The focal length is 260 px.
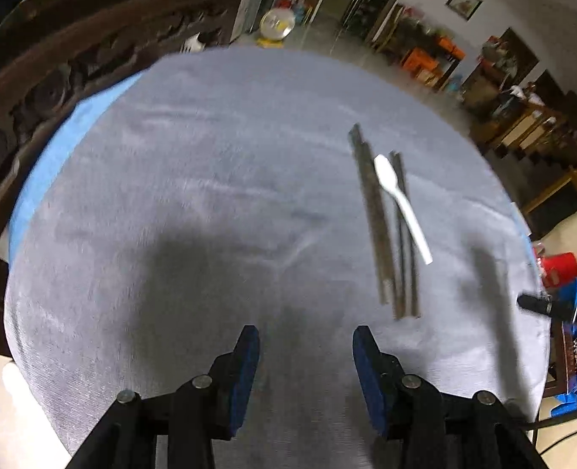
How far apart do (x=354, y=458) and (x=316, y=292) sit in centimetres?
15.8

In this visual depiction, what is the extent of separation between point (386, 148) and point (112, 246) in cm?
40.6

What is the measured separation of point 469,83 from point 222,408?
528.4 cm

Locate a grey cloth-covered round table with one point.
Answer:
(198, 178)

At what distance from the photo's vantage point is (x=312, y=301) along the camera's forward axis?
0.224 m

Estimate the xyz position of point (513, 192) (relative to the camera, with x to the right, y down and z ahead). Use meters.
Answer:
(2.242, -0.521, 1.888)

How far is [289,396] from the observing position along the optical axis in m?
0.176

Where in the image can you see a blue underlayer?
(50,153)

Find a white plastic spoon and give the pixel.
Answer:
(402, 206)

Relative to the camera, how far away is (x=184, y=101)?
0.320m

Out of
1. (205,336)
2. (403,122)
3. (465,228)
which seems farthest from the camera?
(403,122)

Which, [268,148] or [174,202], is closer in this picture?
[174,202]

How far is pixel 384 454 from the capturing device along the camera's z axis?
0.527ft

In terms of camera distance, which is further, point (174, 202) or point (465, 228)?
point (465, 228)

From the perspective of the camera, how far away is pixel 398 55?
3238 mm

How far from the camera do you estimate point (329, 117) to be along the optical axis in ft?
1.291

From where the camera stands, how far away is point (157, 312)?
0.595 feet

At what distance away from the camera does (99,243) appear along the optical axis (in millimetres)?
192

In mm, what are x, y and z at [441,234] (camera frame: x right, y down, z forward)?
(218, -5, 328)

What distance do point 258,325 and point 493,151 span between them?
3.466m
